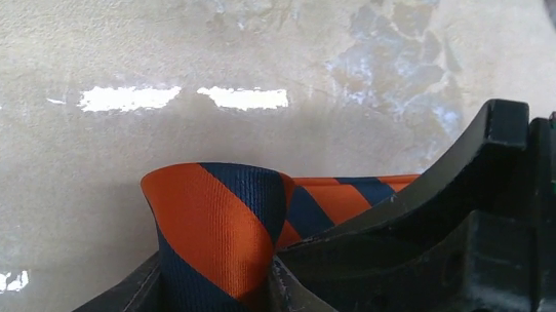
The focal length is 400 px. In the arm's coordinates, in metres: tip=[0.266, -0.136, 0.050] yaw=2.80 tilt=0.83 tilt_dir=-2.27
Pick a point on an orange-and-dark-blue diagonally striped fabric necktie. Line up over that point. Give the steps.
Orange-and-dark-blue diagonally striped fabric necktie: pixel (225, 216)
Spot straight below the gripper: (217, 262)
Error right in the picture ≈ -0.009 m
Error up in the picture ≈ 0.022 m
Picture right, in the arm's axes = (cos(yaw), sin(yaw)) = (cos(2.80), sin(2.80)) = (-0.942, 0.335)
Picture up, in the arm's axes = (-sin(yaw), cos(yaw)) = (-0.335, -0.942)
Move = error right × picture right + error up × picture up = -0.009 × (-0.942, 0.335) + 0.022 × (-0.335, -0.942) = (0.001, -0.024) m
Goal = tip + move = (0.266, -0.136) + (0.001, -0.024) = (0.267, -0.160) m
Distance to move = √(0.001² + (-0.024)²) = 0.024 m
Lined up to begin with (within 0.02 m)? 0.024 ≥ 0.02, so no
